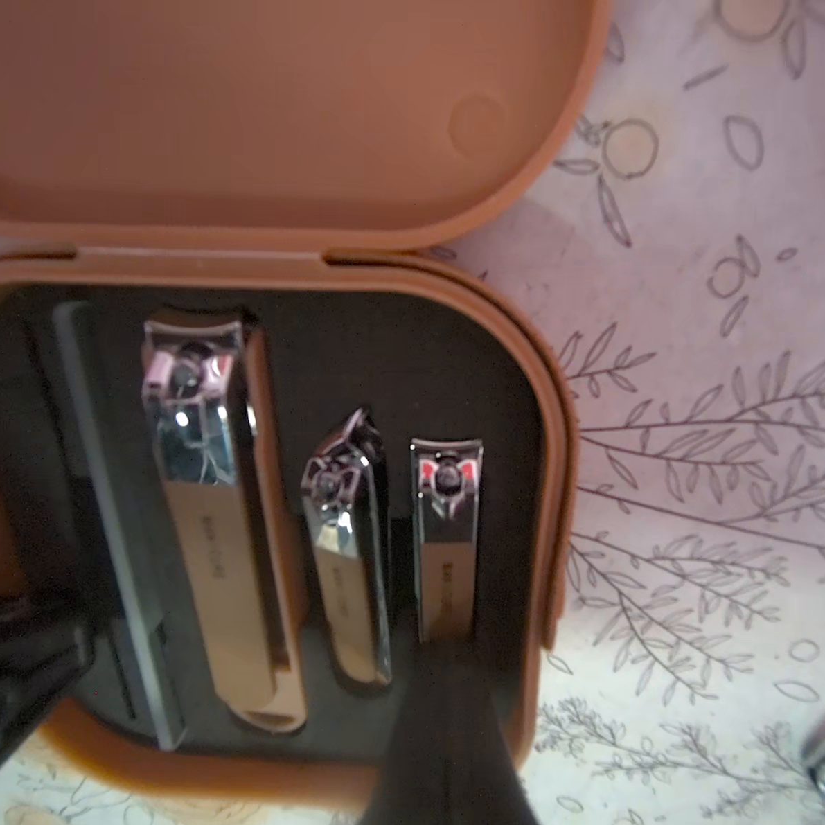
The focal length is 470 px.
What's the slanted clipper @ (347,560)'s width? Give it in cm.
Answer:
1.3 centimetres
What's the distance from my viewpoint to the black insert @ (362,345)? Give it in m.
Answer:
0.079 metres
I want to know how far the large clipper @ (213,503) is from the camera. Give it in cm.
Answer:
8.1 centimetres
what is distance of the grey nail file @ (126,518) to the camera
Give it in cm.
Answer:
8.8 centimetres
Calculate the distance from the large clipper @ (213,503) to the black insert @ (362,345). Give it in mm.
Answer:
37 millimetres
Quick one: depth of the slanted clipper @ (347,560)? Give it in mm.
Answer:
87 millimetres
